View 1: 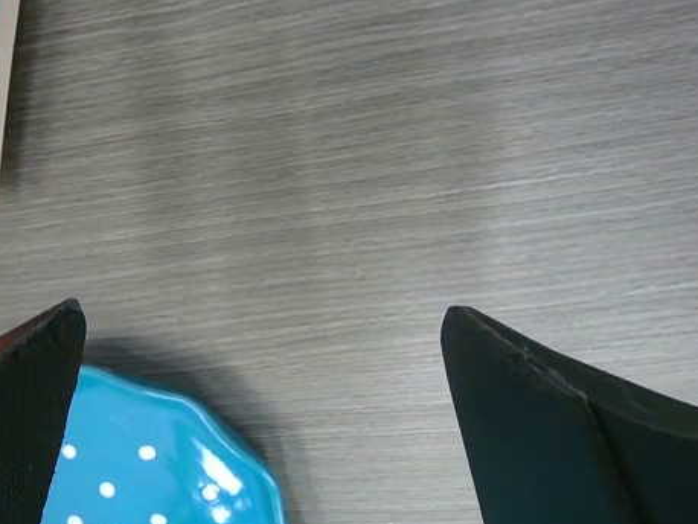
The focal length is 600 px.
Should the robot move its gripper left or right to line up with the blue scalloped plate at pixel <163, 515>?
left
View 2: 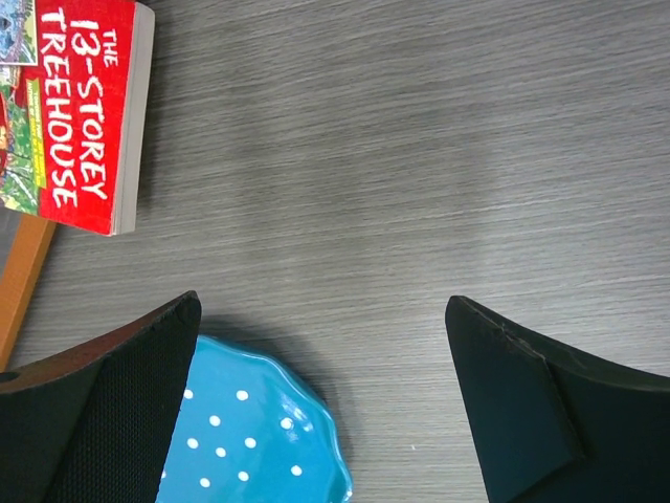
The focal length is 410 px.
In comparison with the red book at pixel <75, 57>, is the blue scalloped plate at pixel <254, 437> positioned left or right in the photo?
right
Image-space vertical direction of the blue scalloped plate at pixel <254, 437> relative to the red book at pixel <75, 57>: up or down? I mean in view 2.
down
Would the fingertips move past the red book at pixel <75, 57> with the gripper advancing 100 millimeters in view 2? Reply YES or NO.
NO
